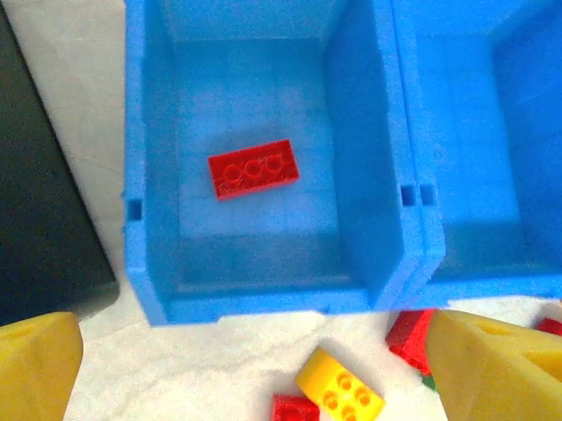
To be placed on the red lego at (250, 170), does the yellow-orange lego at (326, 382) have to go down or up in the frame?
Answer:
up
To withdraw sideways from the yellow-orange lego at (326, 382), should the gripper move to the left or to the right?
Answer:
left
